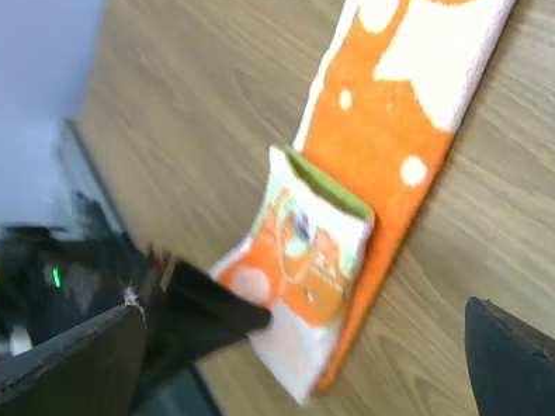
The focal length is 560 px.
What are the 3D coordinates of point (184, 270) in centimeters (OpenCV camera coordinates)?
(-6.2, 4.3, 38.0)

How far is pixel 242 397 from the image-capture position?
1.503 ft

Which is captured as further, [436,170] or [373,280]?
[373,280]

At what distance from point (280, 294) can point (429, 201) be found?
0.14 metres

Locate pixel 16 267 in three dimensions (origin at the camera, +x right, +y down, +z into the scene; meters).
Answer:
(-0.151, 0.035, 0.332)

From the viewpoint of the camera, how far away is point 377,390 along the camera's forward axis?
0.34 meters

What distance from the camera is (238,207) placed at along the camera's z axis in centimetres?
47.3

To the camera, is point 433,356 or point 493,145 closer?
point 493,145

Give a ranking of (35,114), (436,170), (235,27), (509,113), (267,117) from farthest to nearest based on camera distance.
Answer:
(35,114) → (235,27) → (267,117) → (436,170) → (509,113)

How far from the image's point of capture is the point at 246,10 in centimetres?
47.1

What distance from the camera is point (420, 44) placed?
1.016 feet

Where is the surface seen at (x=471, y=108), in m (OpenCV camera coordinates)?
(0.102, -0.052, 0.289)

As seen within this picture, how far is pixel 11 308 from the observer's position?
32.0 centimetres

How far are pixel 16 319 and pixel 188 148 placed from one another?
0.26 m

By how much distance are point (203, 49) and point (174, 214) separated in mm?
161

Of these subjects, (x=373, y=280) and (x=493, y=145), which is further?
(x=373, y=280)

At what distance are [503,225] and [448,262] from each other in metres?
0.04

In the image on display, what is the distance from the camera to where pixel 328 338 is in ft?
1.15

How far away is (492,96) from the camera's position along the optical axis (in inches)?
10.98

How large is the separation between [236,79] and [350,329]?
242 millimetres

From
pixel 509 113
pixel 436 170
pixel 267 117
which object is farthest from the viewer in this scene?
pixel 267 117

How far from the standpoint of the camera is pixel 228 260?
1.474ft

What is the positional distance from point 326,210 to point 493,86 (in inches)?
4.81
